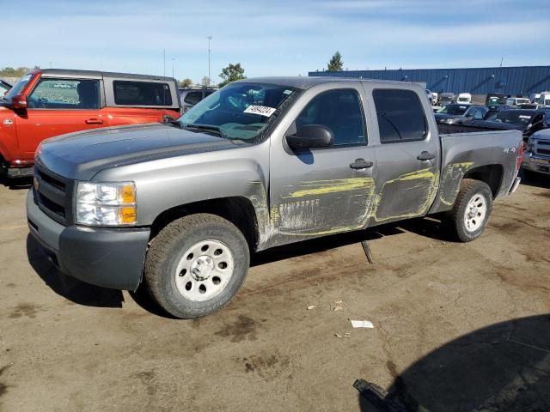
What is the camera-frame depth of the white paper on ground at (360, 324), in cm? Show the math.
Edge pixels: (351, 324), (373, 324)
True span across the line of sight ≈ 17.5 cm
Span in the image = 373 - 351 = 22 px
Focal length ≈ 460 px
Depth = focal length · true span / span in the image = 460 · 17.5 / 22 = 365.9 cm
